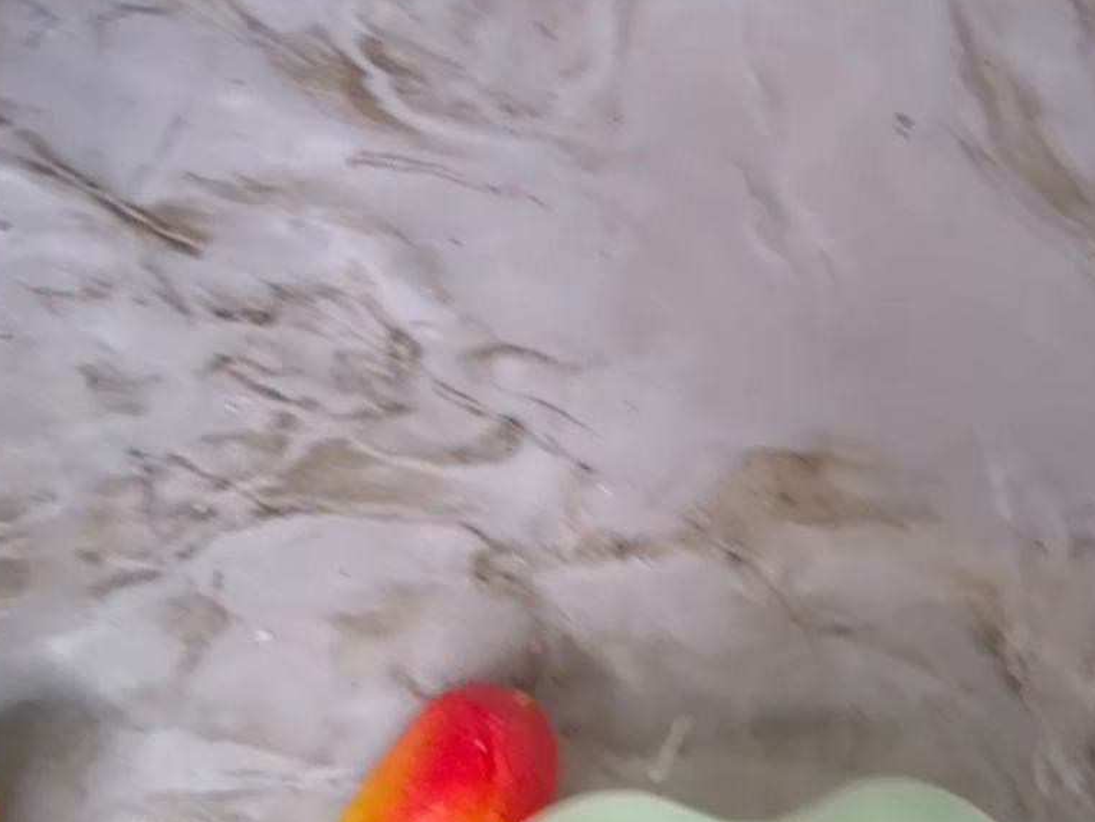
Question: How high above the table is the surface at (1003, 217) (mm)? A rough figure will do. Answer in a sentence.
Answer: Relative to the table, the height of the surface at (1003, 217) is 0 millimeters.

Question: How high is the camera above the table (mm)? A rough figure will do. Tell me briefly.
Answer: The lens's height over the table is 263 millimeters.

